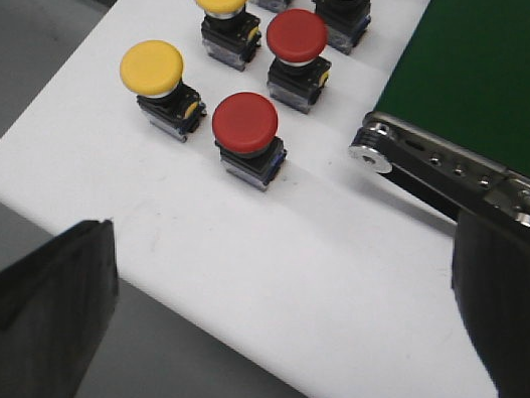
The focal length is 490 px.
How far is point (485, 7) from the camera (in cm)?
31.3
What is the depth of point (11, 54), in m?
1.33
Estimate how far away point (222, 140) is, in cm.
27.8
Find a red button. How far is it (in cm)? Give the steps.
Position in the image: (244, 119)
Edge pixels: (212, 122), (277, 122)
Size in the image = 277 − 212 = 65 px
Actual size ≈ 3.7 cm
Distance from the camera = focal length × actual size / size in the image = 490 × 3.7 / 65 = 27.9 cm
